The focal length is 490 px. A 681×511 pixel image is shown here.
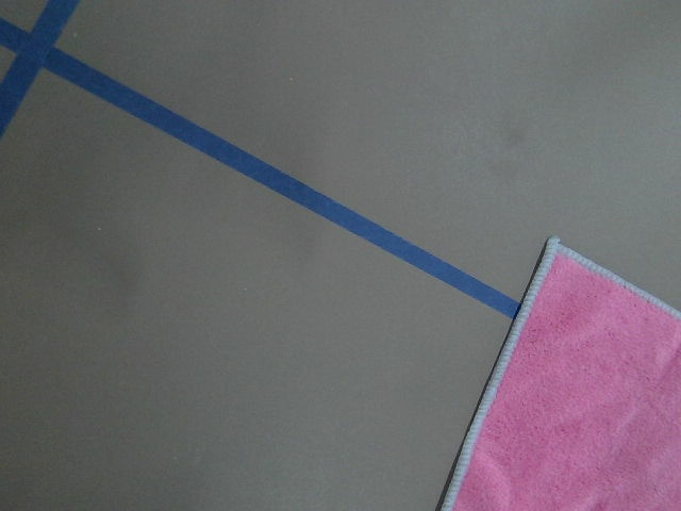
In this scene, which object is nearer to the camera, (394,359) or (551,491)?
(394,359)

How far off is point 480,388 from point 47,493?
22.2 cm

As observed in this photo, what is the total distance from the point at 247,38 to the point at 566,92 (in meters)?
0.185

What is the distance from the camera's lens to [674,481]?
32.7 centimetres

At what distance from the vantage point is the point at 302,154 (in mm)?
245

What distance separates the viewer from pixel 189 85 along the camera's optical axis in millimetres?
227

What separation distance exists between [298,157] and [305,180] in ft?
0.039

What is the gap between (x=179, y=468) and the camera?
0.235 metres

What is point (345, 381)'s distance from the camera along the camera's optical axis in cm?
25.7

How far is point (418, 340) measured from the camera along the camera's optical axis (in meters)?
0.269

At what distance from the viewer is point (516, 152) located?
28.1 centimetres

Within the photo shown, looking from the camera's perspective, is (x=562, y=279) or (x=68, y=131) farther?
(x=562, y=279)

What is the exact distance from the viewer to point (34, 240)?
0.695 feet

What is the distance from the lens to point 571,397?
301 millimetres

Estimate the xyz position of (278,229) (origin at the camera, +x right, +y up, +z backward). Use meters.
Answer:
(-0.031, 0.014, -0.243)

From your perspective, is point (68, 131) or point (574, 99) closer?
point (68, 131)

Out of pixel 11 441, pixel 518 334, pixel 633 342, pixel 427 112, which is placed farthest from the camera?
pixel 633 342

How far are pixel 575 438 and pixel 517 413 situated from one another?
46 millimetres

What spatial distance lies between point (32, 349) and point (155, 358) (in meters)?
0.051

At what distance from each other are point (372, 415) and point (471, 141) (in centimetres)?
15.9

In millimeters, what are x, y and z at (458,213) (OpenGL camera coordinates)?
(65, 24, -272)

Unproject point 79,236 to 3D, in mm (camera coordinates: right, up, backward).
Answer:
(-115, 9, -217)

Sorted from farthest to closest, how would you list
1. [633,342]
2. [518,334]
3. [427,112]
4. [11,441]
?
[633,342] > [518,334] > [427,112] > [11,441]
